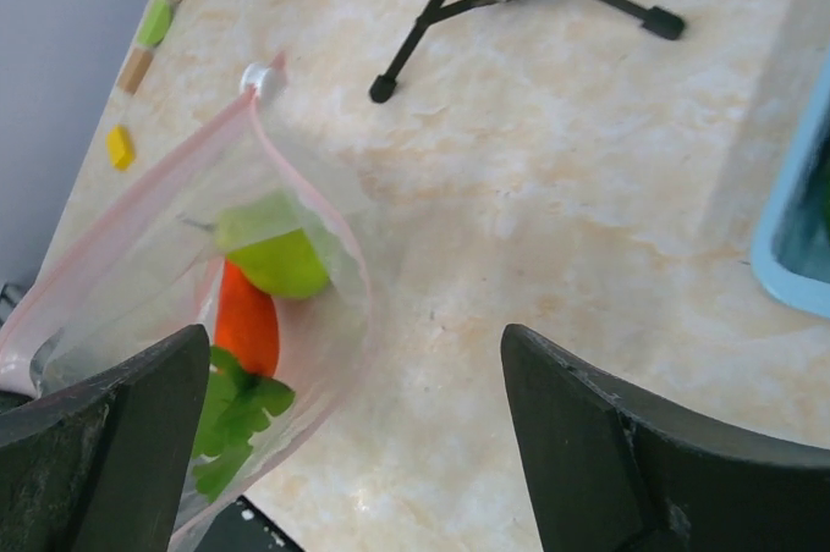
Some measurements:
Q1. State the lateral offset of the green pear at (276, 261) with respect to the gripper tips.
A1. Left by 5.4 cm

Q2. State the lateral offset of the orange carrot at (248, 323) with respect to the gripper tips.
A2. Left by 7.3 cm

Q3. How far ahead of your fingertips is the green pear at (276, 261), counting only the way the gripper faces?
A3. ~13.4 cm

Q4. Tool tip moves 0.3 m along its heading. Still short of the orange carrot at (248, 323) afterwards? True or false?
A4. False

